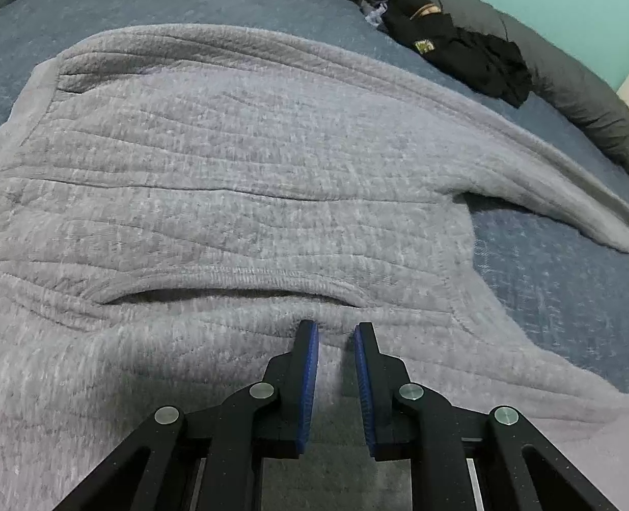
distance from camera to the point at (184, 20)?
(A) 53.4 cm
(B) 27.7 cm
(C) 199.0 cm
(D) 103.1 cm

B

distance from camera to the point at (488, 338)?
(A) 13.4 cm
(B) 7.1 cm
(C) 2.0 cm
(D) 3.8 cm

A

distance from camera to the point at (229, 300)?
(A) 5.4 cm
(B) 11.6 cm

B

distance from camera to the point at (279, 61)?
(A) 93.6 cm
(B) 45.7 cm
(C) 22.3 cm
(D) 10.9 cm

C

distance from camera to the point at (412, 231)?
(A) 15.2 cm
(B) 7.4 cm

A

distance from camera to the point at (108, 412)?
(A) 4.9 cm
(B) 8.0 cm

B

